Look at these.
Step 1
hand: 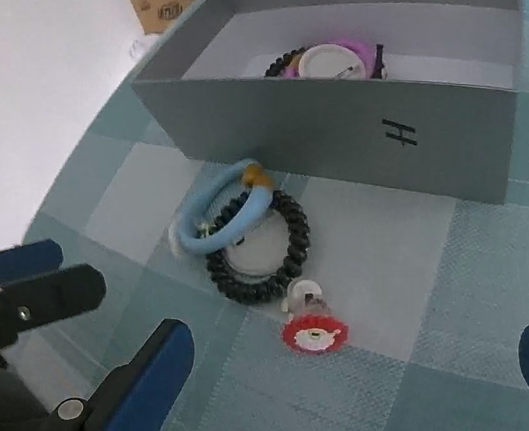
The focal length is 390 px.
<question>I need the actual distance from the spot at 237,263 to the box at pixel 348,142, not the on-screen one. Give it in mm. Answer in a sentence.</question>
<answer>I'd say 73mm.</answer>
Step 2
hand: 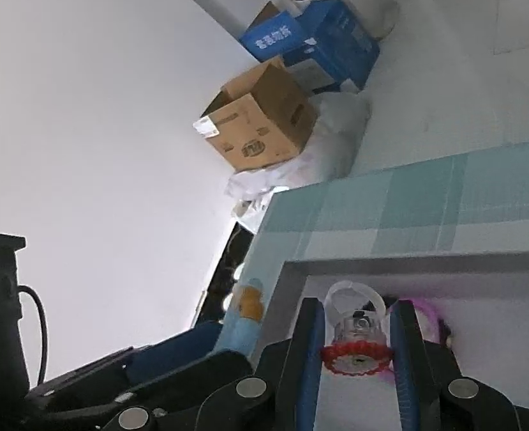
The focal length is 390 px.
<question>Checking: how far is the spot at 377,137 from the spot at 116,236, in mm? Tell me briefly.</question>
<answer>approx 766mm</answer>
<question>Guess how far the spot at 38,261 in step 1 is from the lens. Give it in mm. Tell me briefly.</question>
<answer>198mm or so.</answer>
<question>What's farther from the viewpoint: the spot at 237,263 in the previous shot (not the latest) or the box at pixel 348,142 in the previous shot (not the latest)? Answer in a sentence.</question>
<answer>The spot at 237,263 in the previous shot (not the latest) lies farther out.</answer>
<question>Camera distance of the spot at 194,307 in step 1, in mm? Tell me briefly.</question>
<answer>About 177mm.</answer>
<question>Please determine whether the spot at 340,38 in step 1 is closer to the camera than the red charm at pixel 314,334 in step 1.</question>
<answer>No.</answer>
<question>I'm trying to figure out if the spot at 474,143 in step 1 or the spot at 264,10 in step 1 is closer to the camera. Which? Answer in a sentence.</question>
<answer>The spot at 474,143 in step 1 sits closer.</answer>
